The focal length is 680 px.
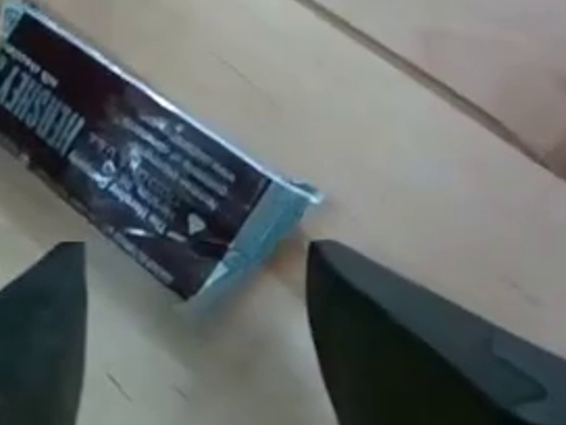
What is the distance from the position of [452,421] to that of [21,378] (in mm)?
43

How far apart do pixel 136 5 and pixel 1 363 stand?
0.342 feet

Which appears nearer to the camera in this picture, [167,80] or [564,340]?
[564,340]

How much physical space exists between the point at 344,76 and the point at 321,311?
0.167ft

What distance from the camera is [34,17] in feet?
0.465

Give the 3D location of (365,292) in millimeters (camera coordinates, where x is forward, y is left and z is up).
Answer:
(91, -10, -10)

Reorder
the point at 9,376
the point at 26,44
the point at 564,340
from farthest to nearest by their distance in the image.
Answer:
1. the point at 26,44
2. the point at 564,340
3. the point at 9,376

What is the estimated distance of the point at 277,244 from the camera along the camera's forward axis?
0.429ft

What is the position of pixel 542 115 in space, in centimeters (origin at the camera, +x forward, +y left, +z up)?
(12.6, -4.4, 1.7)

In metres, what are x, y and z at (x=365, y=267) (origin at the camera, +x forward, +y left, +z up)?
(0.099, -0.011, -0.007)

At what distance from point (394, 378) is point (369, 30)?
0.075 m

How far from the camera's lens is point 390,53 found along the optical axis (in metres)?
0.134

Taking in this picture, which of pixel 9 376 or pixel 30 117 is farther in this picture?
pixel 30 117

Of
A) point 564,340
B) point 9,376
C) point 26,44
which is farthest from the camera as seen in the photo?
point 26,44

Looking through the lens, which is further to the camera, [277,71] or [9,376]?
[277,71]

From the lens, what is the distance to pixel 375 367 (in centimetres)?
8.9

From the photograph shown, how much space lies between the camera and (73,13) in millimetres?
150

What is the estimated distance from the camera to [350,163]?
13.1 centimetres

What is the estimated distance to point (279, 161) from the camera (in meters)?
0.134

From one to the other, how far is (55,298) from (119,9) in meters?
0.090

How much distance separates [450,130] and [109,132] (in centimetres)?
6.4

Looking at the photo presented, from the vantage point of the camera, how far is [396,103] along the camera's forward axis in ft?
0.432

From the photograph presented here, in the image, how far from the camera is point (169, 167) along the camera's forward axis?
130 millimetres
